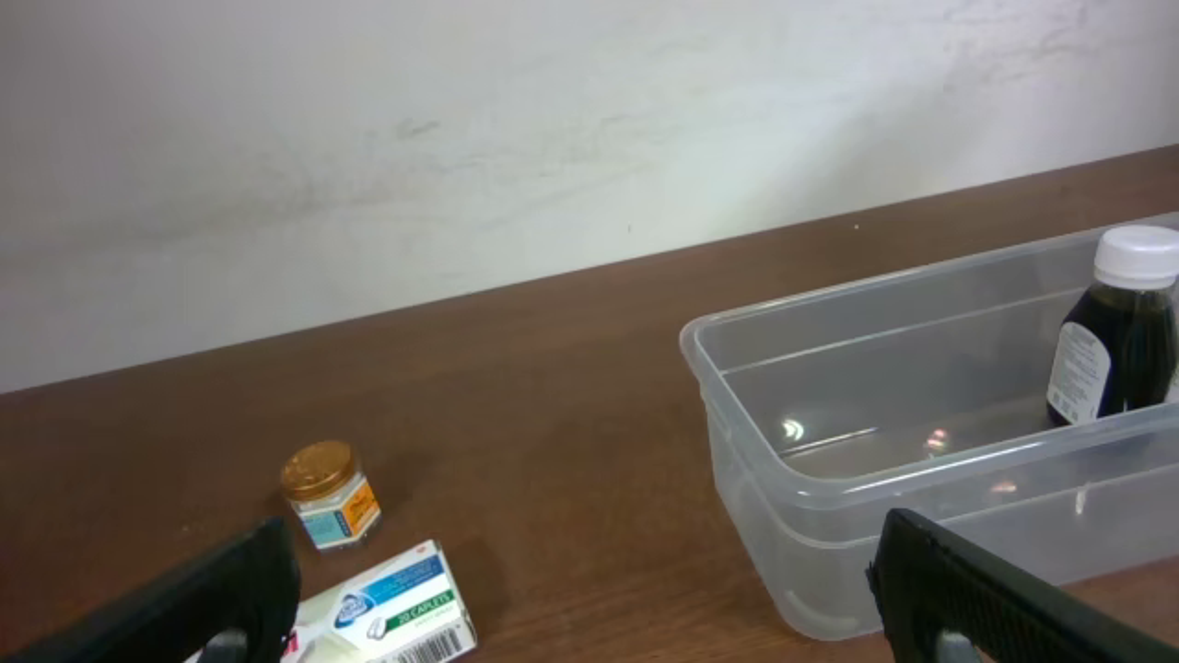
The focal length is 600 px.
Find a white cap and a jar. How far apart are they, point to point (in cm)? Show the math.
White cap: at (1135, 264), depth ≈ 26.9 cm
Jar: at (328, 496), depth ≈ 31.4 cm
Difference across the image ≈ 40.4 cm
Depth difference = 31.4 - 26.9 = 4.5 cm
Straight-line distance = √(difference across the image² + depth difference²) = √(40.4² + 4.5²) = 40.6 cm
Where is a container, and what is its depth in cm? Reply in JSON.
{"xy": [874, 378], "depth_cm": 33.5}
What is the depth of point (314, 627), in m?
0.256
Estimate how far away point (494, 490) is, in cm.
35.9
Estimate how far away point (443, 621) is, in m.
0.254
